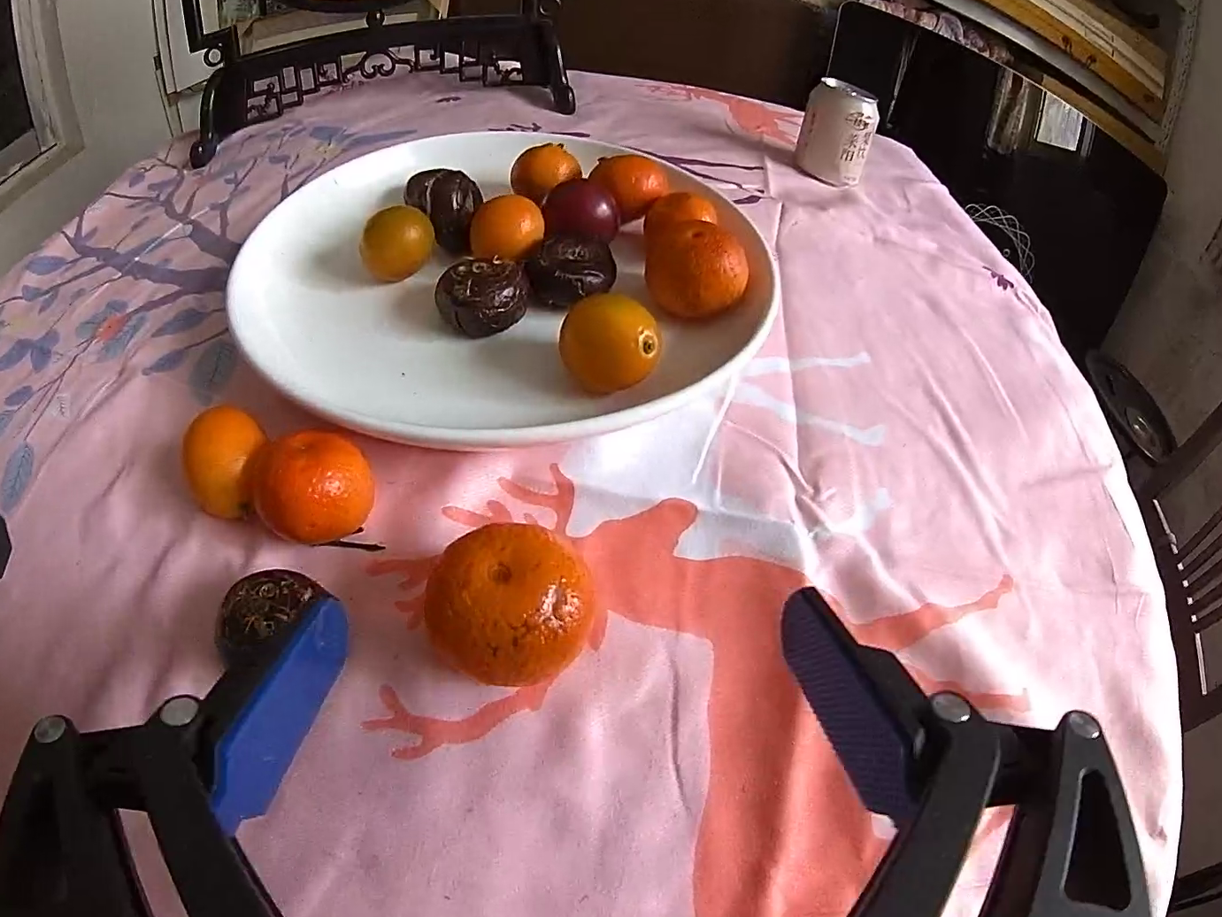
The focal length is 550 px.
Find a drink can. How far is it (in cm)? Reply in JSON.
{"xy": [842, 114], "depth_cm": 34.6}
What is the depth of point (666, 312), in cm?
23.9
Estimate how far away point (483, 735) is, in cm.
13.3
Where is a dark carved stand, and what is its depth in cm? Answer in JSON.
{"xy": [503, 46], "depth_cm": 45.2}
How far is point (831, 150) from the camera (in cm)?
37.3
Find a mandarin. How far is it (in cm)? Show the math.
Location: (509, 601)
Edge pixels: (438, 563), (583, 646)
Span in the image = sqrt((583 - 438)^2 + (646 - 563)^2) = 167 px
True span ≈ 4.2 cm
Depth = focal length * true span / span in the image = 550 * 4.2 / 167 = 13.8 cm
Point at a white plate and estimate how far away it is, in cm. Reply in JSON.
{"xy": [361, 350], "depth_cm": 21.5}
